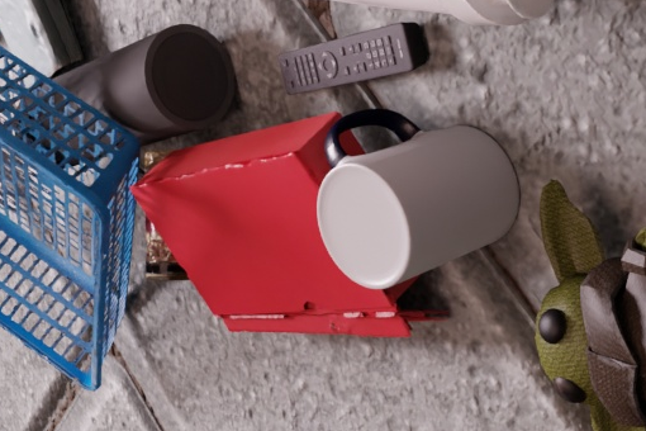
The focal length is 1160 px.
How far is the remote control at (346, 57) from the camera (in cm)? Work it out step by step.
Edge pixels: (282, 77), (427, 42)
True span across the view: about 10.1 cm
Span in the image = sqrt((427 - 282)^2 + (77 - 42)^2) = 149 px
Depth = focal length * true span / span in the image = 1160 * 10.1 / 149 = 78.6 cm
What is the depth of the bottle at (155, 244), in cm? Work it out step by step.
Edge pixels: (164, 150), (166, 280)
True span across the view: about 10.7 cm
Span in the image = sqrt((166 - 164)^2 + (280 - 150)^2) = 130 px
Depth = focal length * true span / span in the image = 1160 * 10.7 / 130 = 95.5 cm
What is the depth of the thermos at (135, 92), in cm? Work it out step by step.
Edge pixels: (88, 103), (225, 46)
True span across the view: about 12.7 cm
Span in the image = sqrt((225 - 88)^2 + (103 - 46)^2) = 148 px
Depth = focal length * true span / span in the image = 1160 * 12.7 / 148 = 99.5 cm
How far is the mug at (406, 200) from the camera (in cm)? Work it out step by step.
Edge pixels: (316, 198), (520, 198)
True span across the view: about 12.7 cm
Span in the image = 520 - 316 = 204 px
Depth = focal length * true span / span in the image = 1160 * 12.7 / 204 = 72.2 cm
